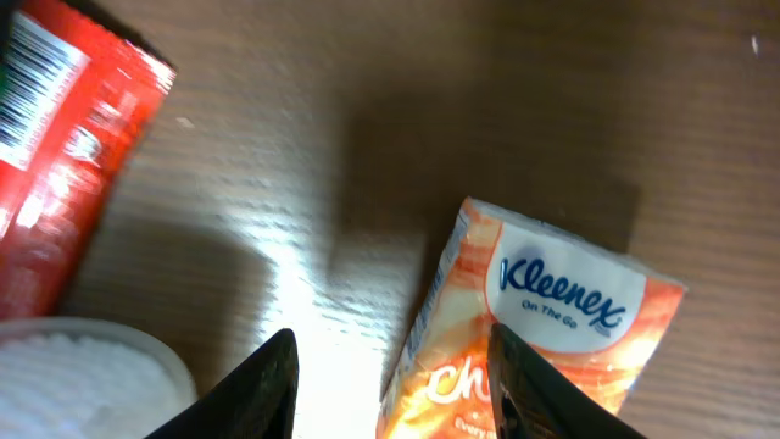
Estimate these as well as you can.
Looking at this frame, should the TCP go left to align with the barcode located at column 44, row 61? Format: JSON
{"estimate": true}
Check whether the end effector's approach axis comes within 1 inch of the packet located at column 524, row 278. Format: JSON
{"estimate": false}
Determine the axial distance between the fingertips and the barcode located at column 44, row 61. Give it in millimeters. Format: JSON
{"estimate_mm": 28}
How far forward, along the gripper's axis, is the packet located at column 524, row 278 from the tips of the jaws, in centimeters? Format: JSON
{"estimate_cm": 0.9}
